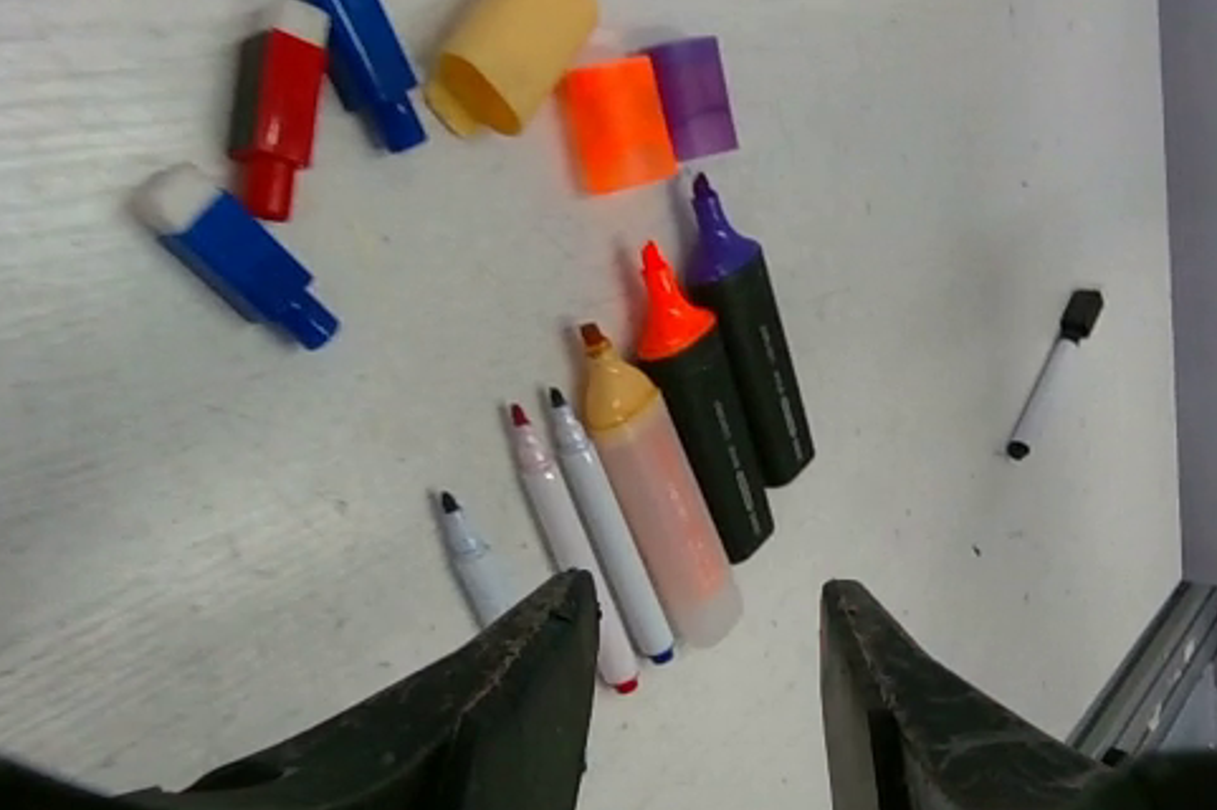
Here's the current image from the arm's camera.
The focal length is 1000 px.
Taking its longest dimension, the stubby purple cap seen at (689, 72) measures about 2.9 centimetres.
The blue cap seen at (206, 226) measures 1.4 centimetres across.
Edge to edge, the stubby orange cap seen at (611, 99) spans 2.4 centimetres.
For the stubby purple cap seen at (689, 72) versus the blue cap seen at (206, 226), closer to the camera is the blue cap.
